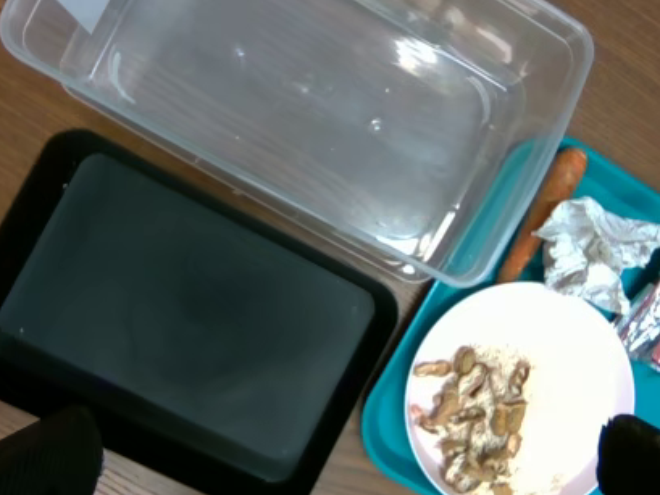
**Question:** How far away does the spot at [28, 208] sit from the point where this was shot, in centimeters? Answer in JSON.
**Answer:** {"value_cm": 38.4}

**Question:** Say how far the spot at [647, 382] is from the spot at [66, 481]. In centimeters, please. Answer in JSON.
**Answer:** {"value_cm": 46.8}

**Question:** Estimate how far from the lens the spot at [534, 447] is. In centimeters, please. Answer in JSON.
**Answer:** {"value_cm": 41.0}

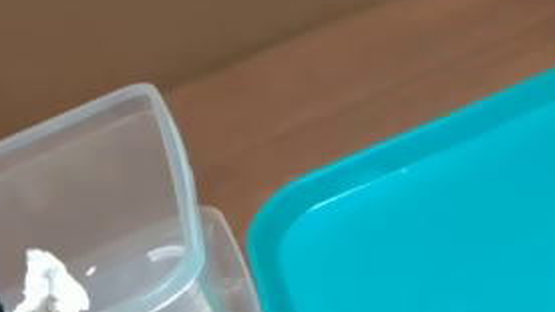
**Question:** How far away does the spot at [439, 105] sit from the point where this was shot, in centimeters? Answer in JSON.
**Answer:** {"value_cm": 44.3}

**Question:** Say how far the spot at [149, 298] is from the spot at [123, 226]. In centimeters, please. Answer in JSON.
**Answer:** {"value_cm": 19.5}

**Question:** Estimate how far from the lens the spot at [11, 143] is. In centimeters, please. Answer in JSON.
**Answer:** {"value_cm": 36.9}

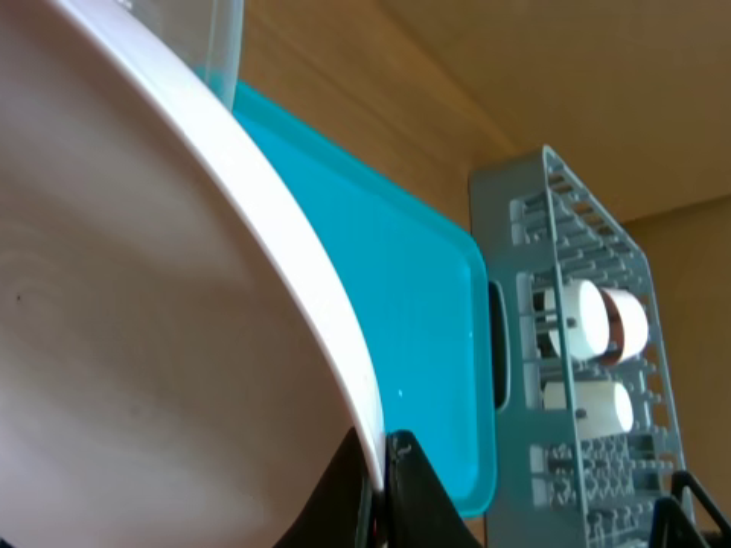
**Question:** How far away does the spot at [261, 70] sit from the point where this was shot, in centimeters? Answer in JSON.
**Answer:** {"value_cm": 40.9}

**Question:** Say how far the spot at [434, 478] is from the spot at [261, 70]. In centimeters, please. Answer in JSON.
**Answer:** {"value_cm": 40.2}

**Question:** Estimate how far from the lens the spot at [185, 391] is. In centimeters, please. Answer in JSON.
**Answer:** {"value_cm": 11.9}

